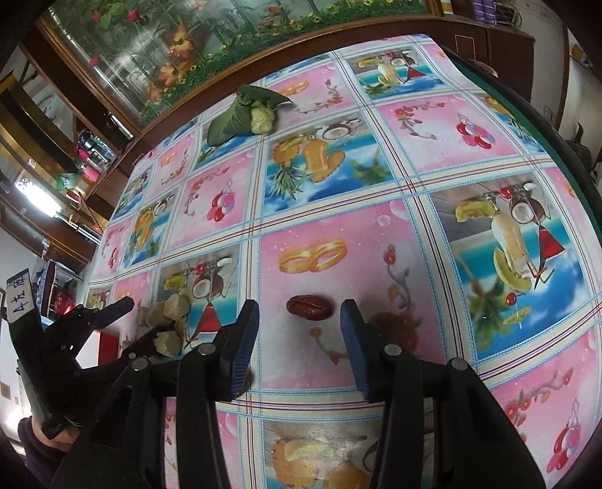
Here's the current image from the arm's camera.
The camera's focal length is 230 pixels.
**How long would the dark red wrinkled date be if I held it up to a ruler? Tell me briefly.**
Estimated 0.032 meters.

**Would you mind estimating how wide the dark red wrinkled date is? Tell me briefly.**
About 0.017 meters.

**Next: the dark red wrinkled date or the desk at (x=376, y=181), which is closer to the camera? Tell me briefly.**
The closer one is the dark red wrinkled date.

